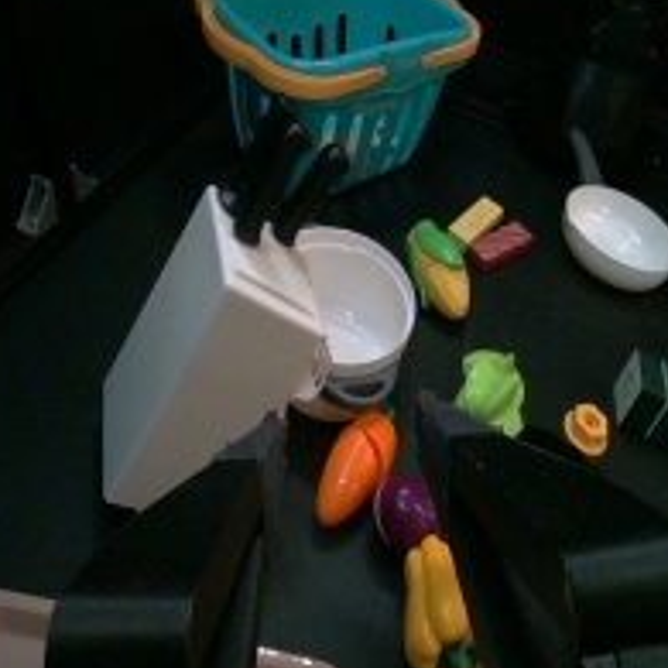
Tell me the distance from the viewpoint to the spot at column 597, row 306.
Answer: Approximately 53.5 cm.
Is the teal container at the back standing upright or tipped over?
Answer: Standing upright
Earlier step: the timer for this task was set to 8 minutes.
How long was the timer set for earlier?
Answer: The timer was set for 8 minutes.
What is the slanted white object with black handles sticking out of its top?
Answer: It is a knife block with knives in it.
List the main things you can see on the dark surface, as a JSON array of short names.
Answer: ["teal basket", "knife block", "white pot", "white frying pan", "toy corn", "yellow block", "red block", "toy carrot", "purple toy vegetable", "yellow toy pepper", "light green toy piece", "small orange round piece", "dark green box"]
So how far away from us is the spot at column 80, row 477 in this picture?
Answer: Approximately 35.6 cm.
